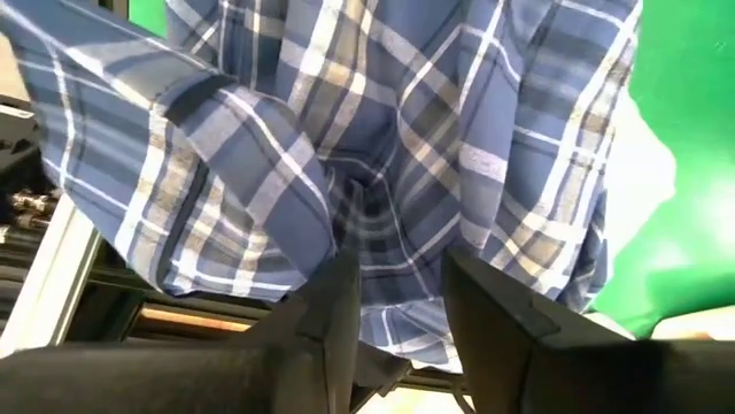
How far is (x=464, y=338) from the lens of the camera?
93 mm

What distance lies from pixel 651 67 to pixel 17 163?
0.464m

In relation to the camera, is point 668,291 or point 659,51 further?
point 668,291

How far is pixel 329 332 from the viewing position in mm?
61

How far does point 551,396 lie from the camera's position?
0.057 metres

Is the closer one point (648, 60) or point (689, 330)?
point (648, 60)

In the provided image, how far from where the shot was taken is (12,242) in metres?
0.266

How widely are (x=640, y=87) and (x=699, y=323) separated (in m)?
0.251

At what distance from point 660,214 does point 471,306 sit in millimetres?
276

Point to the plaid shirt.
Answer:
(370,213)

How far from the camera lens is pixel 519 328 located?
65 millimetres

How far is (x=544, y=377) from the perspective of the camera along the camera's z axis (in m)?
0.058

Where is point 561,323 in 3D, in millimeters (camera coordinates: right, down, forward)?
(32, 19, 62)

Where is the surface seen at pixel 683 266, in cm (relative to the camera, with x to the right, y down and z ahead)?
(26.8, 4.9, 31.2)

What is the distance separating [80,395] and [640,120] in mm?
240

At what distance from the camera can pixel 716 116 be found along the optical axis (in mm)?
236

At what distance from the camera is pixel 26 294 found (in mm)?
187

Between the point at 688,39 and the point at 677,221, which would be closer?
the point at 688,39
